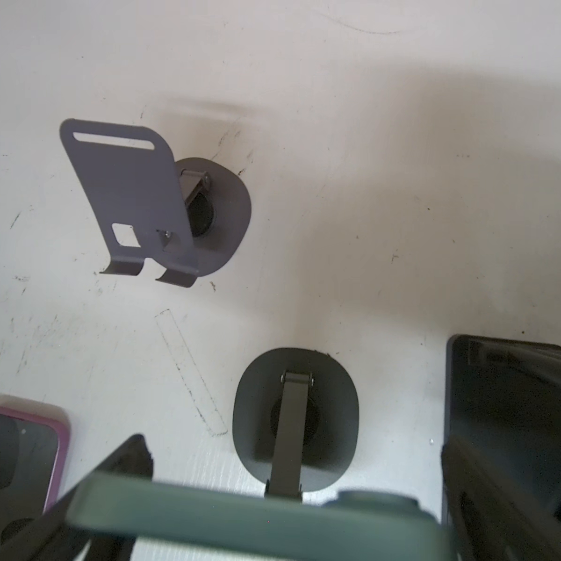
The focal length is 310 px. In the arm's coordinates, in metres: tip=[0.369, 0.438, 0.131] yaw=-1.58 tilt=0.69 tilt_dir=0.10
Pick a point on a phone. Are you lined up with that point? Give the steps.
Phone: at (6, 482)
Where the gripper would land if lowered vertically: (293, 450)
Gap right in the image ≈ -0.202 m
Gap up in the image ≈ -0.053 m
Image right, in the arm's axes = (cos(yaw), sin(yaw)) = (cos(-1.58), sin(-1.58)) = (-0.009, -1.000)
Image up, in the arm's axes = (-sin(yaw), cos(yaw)) = (1.000, -0.009)
Move = gap right × image right + gap up × image up = -0.202 × (-0.009, -1.000) + (-0.053) × (1.000, -0.009) = (-0.051, 0.202) m
Goal = tip + move = (0.369, 0.438) + (-0.051, 0.202) = (0.318, 0.640) m
Distance to move = √((-0.051)² + 0.202²) = 0.208 m
Lined up (within 0.02 m)? 0.208 ≥ 0.02, so no
